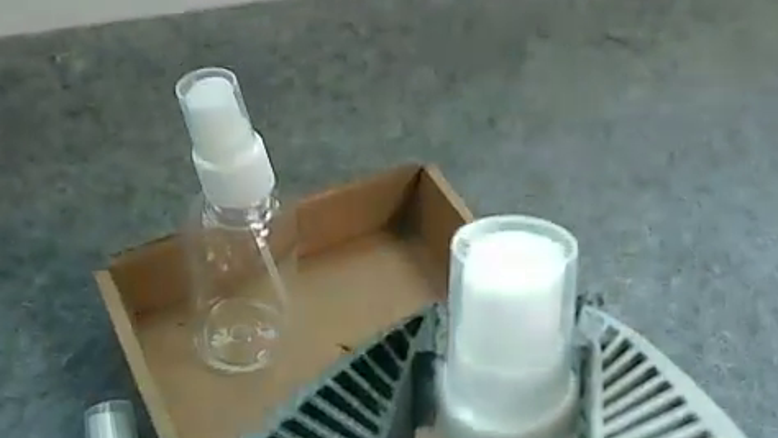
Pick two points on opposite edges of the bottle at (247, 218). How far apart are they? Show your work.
Real span: about 3.1 cm
Edge pixels: (189, 222), (281, 216)
Apparent span = sqrt((281 - 189)^2 + (222 - 216)^2) = 92 px
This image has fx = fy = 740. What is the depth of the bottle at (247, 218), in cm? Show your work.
Distance from the camera = focal length * real span / apparent span = 740 * 3.1 / 92 = 24.9 cm
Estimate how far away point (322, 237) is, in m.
0.353
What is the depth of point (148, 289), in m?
0.311
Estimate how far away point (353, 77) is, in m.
0.445
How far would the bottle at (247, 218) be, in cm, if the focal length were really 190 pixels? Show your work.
Distance from the camera = focal length * real span / apparent span = 190 * 3.1 / 92 = 6.4 cm
